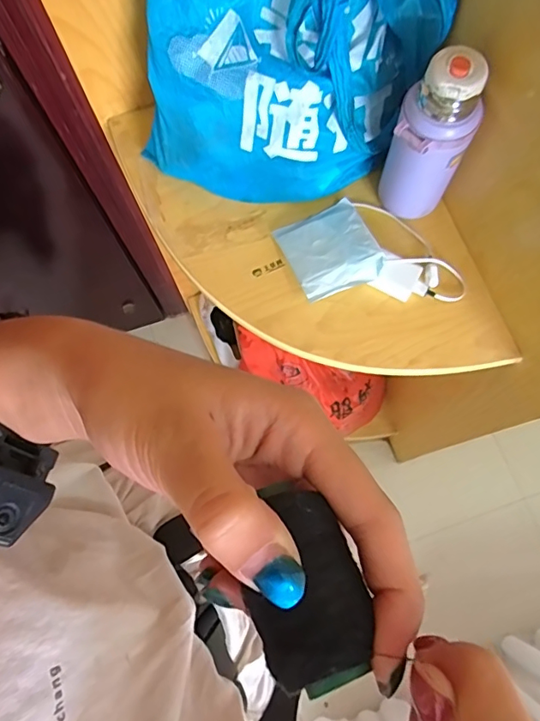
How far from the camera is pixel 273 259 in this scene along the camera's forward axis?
0.636 meters

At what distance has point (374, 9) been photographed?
51.2cm

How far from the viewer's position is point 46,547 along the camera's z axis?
0.260 metres

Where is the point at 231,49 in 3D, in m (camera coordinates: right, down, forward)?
(-0.041, -0.330, 0.527)

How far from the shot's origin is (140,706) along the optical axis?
0.217m

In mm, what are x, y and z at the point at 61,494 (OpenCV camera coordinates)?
(-133, 86, 317)

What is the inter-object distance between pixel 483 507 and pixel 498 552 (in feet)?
0.345

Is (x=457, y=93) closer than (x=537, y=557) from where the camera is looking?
Yes

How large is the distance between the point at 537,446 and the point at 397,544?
129.0cm

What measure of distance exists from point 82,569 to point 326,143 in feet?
1.697

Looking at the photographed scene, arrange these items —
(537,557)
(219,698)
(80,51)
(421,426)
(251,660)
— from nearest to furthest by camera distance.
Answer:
1. (219,698)
2. (251,660)
3. (80,51)
4. (421,426)
5. (537,557)

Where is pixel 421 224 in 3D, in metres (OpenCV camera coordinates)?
(0.197, -0.177, 0.645)

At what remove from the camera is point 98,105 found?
2.198 feet

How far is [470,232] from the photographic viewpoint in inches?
23.82

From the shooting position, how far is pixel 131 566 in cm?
28.3

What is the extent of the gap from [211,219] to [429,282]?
0.949 feet

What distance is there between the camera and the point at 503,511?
1218 millimetres

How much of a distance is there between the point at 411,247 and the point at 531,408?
247mm

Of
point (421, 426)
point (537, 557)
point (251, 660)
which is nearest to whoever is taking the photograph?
point (251, 660)

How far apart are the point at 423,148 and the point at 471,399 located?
416 mm

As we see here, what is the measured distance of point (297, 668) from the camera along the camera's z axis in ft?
0.400

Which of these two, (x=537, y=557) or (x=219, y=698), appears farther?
(x=537, y=557)

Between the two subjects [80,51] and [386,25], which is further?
[80,51]
